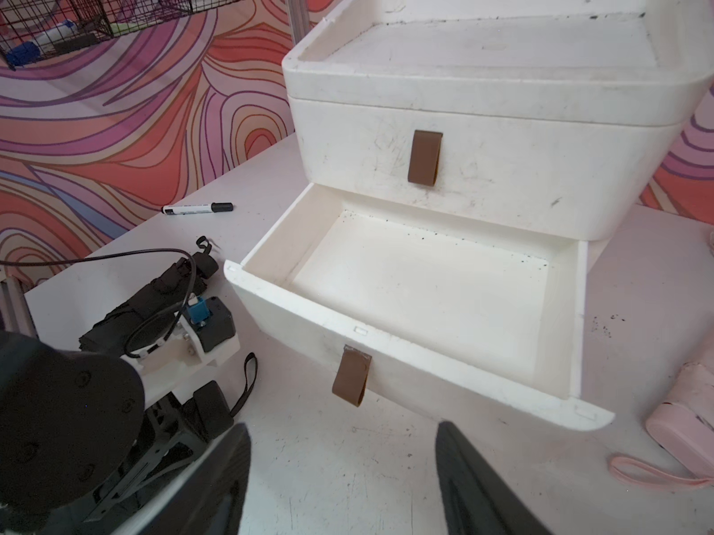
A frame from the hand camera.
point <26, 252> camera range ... 502 mm.
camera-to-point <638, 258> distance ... 408 mm.
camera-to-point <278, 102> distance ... 765 mm.
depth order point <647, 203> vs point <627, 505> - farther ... Point <647, 203>.
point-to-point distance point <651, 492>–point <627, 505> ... 24 mm.
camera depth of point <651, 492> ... 251 mm.
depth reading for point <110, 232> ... 587 mm.
